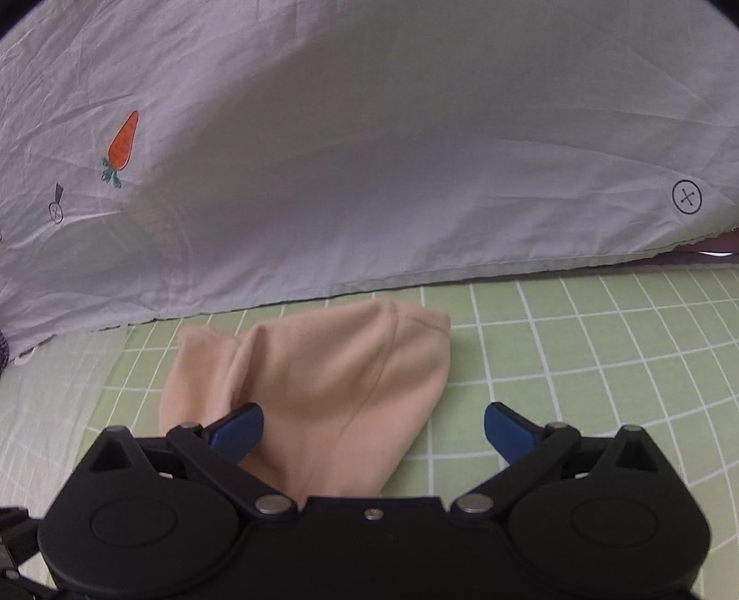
[request] The white sheet at (370, 162) and the surface at (623, 415): which one is nearer to the camera?
[reply] the surface at (623, 415)
[request] For the surface at (527, 123) and the surface at (140, 460), whose distance to the camera is larger?
[reply] the surface at (527, 123)
[request] How far is the surface at (544, 93) from where the picture was taken?
[reply] 16 centimeters
[request] What distance is the surface at (249, 539) from the camera at?
[reply] 5 centimeters
[request] The surface at (161, 461): more than 6 centimeters from the lens or not? (yes/no)
[reply] yes
[request] Estimate how far from the lens the surface at (659, 286) is.
[reply] 22 centimeters
